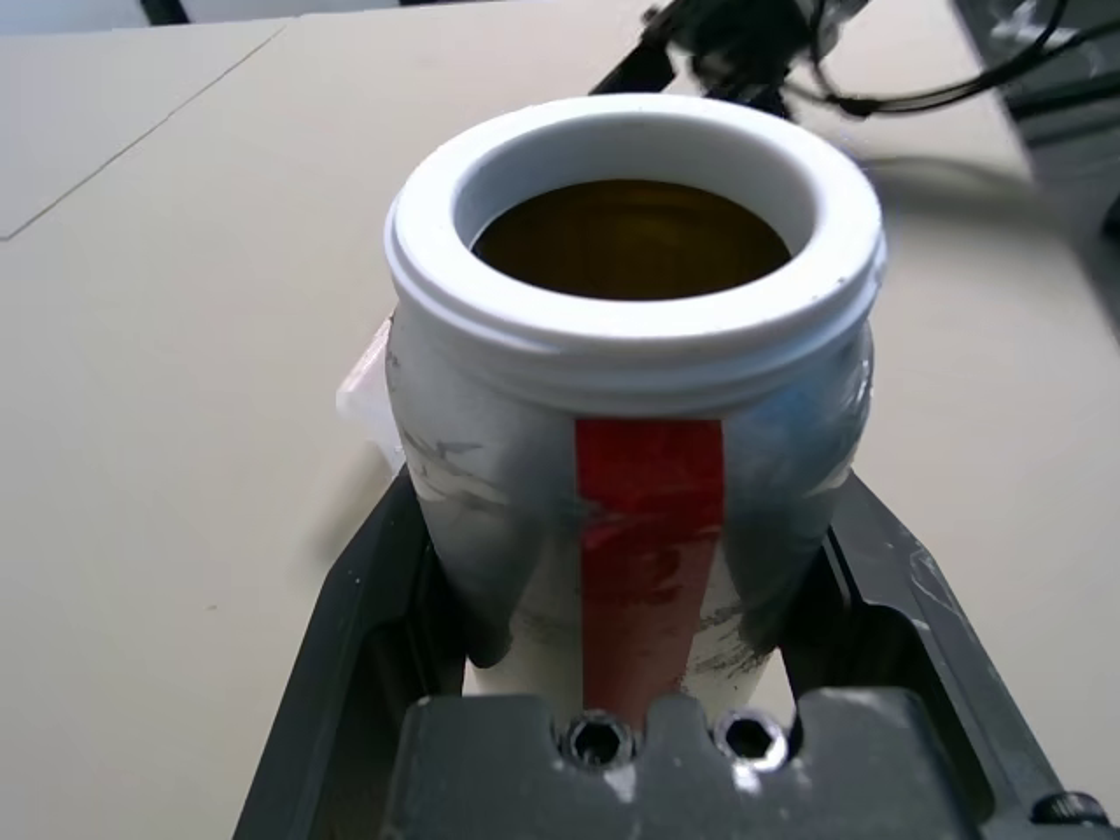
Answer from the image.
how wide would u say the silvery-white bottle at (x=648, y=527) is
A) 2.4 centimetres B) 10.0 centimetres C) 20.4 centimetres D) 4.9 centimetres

D

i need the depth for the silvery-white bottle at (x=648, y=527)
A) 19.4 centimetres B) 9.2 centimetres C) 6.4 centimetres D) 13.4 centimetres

C

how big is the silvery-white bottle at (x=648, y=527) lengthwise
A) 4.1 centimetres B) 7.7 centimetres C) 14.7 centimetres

B

